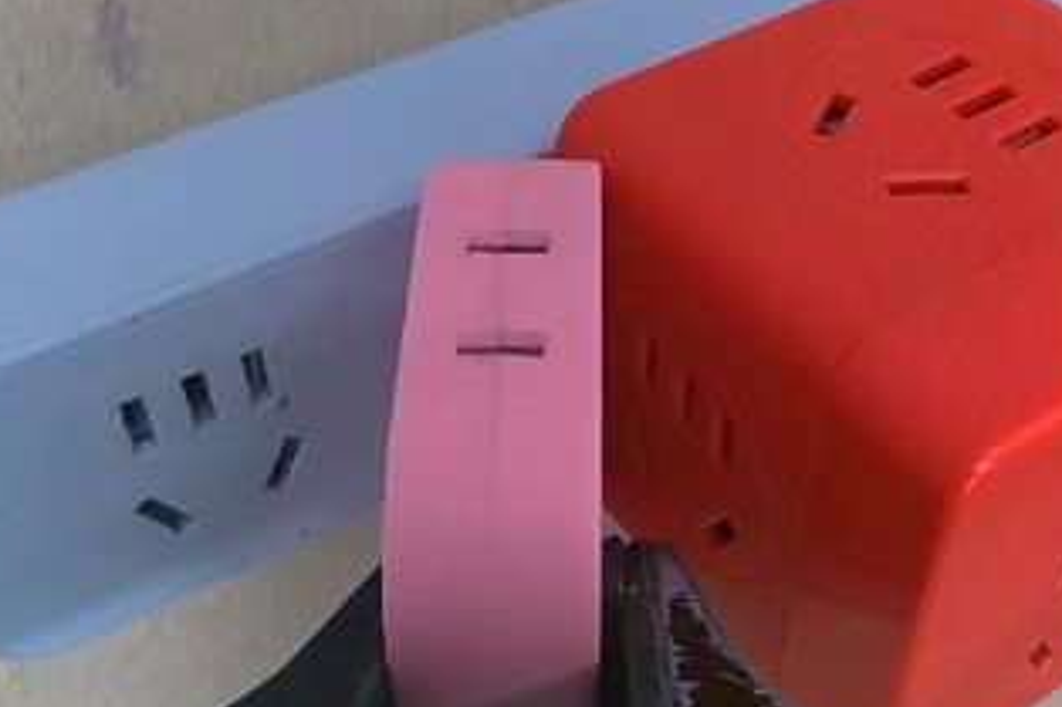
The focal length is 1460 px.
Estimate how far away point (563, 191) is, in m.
0.131
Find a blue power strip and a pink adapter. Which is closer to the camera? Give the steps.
Blue power strip: at (136, 377), depth ≈ 13.5 cm
Pink adapter: at (502, 417), depth ≈ 11.3 cm
Comparison: 11.3 < 13.5
Closer: pink adapter
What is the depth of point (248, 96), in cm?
17.8
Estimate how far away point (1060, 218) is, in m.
0.133
